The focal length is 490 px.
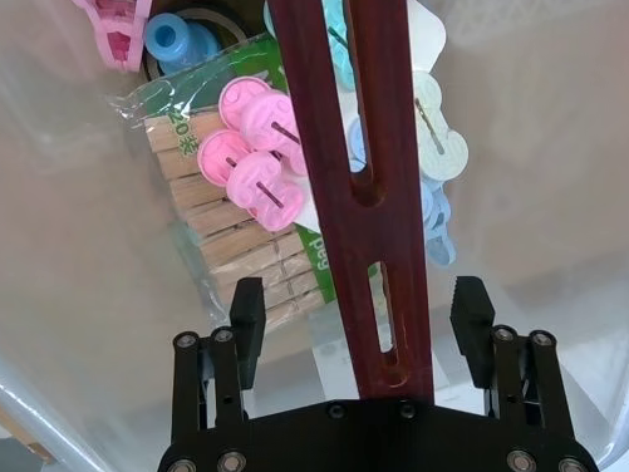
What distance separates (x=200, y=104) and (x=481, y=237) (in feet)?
0.668

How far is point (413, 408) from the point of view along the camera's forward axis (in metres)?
0.122

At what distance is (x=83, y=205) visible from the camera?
25.6 cm

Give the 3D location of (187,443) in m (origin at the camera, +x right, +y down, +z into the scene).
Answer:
(-0.030, 0.049, 0.115)

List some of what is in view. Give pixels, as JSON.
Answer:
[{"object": "dark reddish-brown handle", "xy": [352, 131]}]

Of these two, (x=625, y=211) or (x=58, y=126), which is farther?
(x=625, y=211)

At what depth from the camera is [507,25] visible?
0.809 ft

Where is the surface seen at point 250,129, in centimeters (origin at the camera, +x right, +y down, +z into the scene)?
(-2.5, -4.2, 19.6)

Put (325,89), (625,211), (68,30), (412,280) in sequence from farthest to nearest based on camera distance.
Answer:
(625,211) → (68,30) → (412,280) → (325,89)

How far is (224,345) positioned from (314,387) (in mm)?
244

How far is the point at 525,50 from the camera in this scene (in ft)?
0.835

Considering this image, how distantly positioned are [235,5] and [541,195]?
0.716ft

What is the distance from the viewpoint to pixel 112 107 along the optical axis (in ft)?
0.733

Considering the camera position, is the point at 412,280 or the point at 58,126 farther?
the point at 58,126

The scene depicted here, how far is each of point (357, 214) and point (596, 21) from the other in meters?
0.244

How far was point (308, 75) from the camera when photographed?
75mm

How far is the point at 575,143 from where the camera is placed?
11.52 inches

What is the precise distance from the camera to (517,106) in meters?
0.271
